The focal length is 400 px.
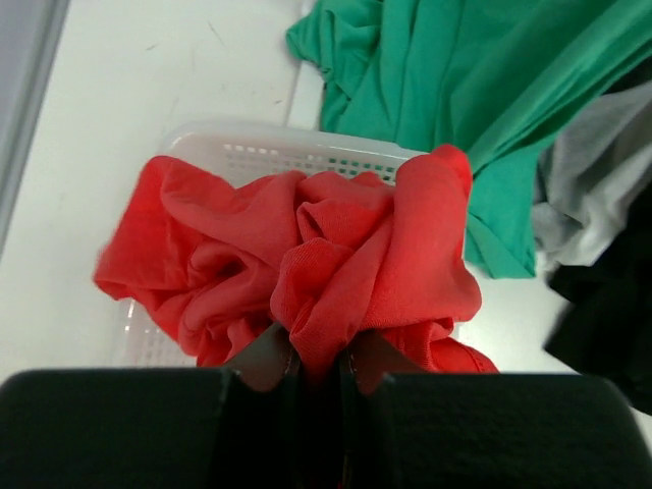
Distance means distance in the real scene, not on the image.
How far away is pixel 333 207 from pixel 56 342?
1.335 ft

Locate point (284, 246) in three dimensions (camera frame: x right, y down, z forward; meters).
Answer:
(-0.015, -0.002, 0.136)

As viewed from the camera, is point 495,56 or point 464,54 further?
point 464,54

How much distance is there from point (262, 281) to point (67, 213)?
0.39 meters

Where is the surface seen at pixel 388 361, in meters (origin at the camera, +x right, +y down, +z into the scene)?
(0.012, 0.022, 0.081)

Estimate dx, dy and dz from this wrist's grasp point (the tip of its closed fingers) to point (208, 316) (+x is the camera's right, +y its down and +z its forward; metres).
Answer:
(-0.044, 0.007, 0.000)

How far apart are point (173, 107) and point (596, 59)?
15.71 inches

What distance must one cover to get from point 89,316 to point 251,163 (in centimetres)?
23.3

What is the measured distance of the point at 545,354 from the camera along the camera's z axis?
0.42 metres

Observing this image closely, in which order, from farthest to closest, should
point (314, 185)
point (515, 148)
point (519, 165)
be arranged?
point (519, 165)
point (515, 148)
point (314, 185)

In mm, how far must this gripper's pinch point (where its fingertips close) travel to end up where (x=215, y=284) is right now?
45

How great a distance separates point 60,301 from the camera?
411 mm

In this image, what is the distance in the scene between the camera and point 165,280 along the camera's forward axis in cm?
16.8

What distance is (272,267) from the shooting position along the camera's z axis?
139 millimetres

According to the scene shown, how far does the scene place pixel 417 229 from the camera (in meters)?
0.12

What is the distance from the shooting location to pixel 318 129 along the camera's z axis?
17.23 inches

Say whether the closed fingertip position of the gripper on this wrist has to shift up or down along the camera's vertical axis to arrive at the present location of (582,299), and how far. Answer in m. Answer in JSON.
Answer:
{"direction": "down", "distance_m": 0.034}

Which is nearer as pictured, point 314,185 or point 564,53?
point 314,185

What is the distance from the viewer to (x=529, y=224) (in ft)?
1.29

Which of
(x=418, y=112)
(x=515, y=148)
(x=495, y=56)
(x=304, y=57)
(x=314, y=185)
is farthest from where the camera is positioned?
(x=304, y=57)

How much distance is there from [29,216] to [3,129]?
0.12m

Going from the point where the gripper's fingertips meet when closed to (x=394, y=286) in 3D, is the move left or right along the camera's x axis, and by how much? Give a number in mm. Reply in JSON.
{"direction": "right", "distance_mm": 19}

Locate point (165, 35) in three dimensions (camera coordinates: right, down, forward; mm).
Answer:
(-190, -251, 460)

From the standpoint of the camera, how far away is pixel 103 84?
448 mm

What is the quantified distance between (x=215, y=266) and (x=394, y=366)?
9.9 cm

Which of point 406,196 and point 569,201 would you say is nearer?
point 406,196

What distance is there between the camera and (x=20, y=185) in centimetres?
42.9
